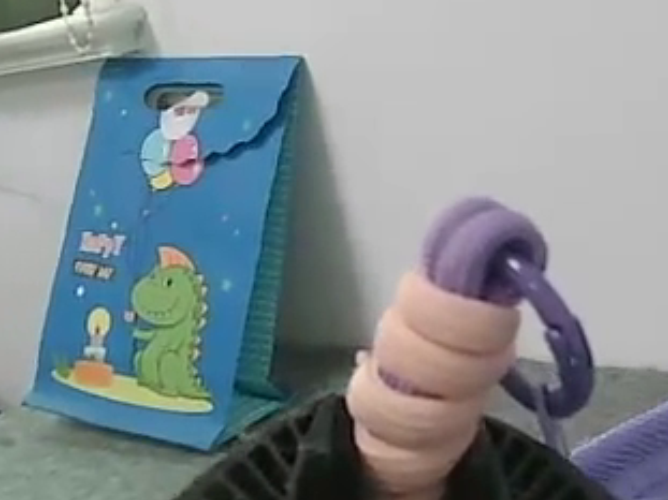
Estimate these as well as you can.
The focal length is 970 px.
Prompt: Guess how far the dinosaur bag seen at x=175, y=239 is from the lens.
Response: about 696 mm

Prompt: Guess how far the surface at x=1, y=209 is from the lens.
Response: about 948 mm

Prompt: Guess how far the surface at x=3, y=211 is from the lens.
Response: about 948 mm

Prompt: Guess how far the surface at x=310, y=333 is from the lens.
Response: about 769 mm

